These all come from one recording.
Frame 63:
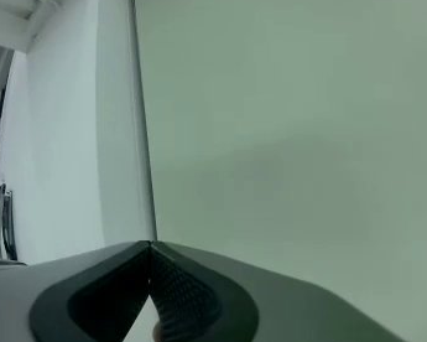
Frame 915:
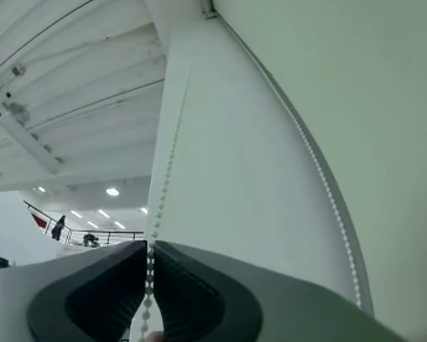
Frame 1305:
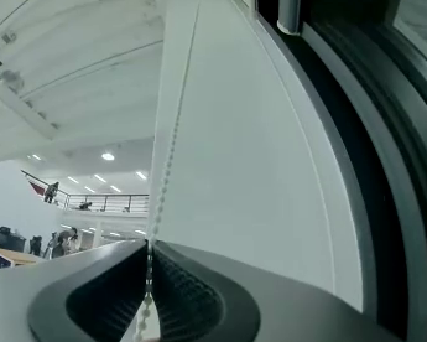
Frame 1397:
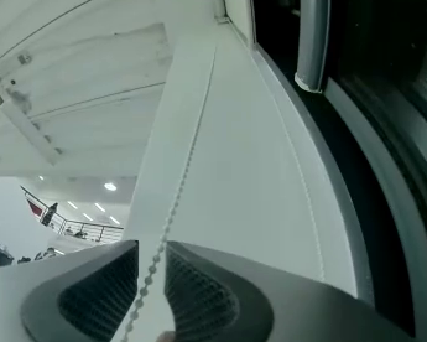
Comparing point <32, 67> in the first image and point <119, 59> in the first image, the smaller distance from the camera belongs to point <119, 59> in the first image.
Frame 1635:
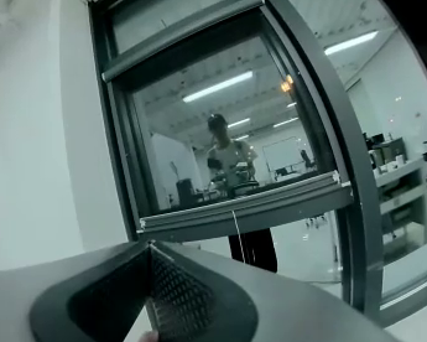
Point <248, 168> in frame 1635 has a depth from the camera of 0.66 m.
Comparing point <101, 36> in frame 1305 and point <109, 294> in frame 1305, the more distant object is point <101, 36> in frame 1305.
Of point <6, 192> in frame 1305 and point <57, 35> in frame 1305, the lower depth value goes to point <57, 35> in frame 1305.
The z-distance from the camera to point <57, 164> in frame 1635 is 0.47 m.
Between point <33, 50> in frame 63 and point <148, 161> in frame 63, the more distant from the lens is point <33, 50> in frame 63.
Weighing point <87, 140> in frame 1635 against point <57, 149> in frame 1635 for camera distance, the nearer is point <57, 149> in frame 1635.
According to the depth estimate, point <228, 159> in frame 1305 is 0.22 m from the camera.
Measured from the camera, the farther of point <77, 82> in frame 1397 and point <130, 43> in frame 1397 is point <77, 82> in frame 1397.
